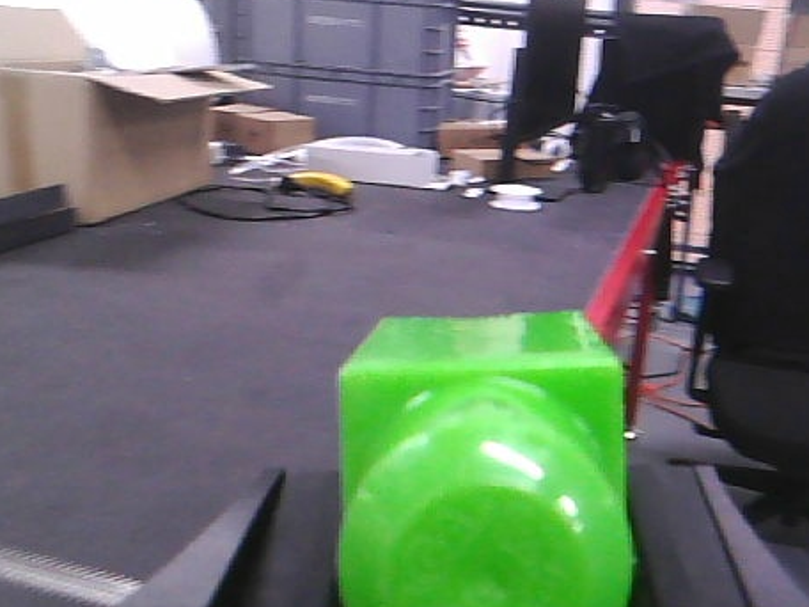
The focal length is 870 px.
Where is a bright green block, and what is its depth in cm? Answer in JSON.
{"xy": [486, 559], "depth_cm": 8.2}
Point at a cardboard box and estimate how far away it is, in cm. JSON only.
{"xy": [34, 119], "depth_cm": 142.7}
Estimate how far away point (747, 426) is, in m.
1.736
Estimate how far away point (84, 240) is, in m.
1.438
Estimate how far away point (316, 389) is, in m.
0.920
